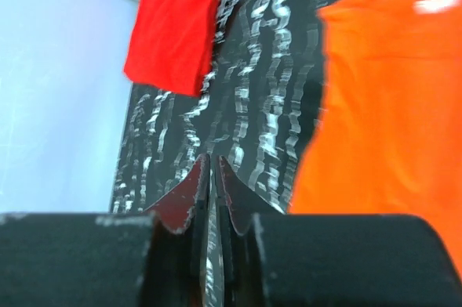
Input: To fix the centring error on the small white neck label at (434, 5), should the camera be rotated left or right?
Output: Right.
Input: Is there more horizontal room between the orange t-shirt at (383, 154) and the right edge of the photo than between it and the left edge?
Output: No.
